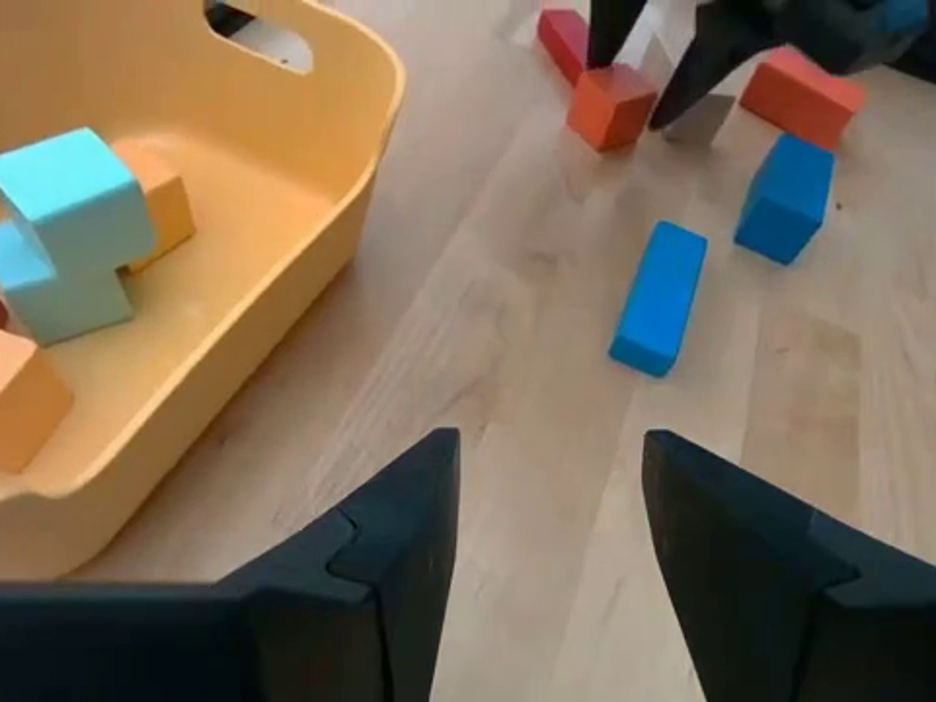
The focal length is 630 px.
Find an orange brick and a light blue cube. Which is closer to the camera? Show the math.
Orange brick: pixel (808, 100), depth ≈ 36.0 cm
Light blue cube: pixel (67, 186), depth ≈ 17.5 cm
Compare the depths: 17.5 < 36.0
Closer: light blue cube
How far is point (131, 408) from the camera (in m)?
0.204
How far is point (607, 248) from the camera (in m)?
0.293
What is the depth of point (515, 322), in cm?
25.8
